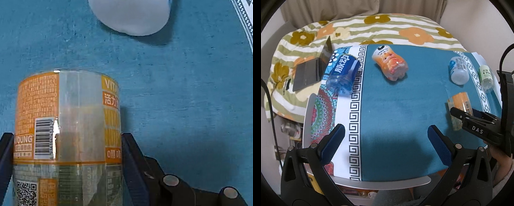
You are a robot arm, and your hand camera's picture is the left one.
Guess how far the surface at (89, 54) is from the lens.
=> about 16.5 cm
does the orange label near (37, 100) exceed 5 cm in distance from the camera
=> yep
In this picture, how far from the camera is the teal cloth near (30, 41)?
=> about 16.8 cm
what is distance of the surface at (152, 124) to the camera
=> about 15.1 cm
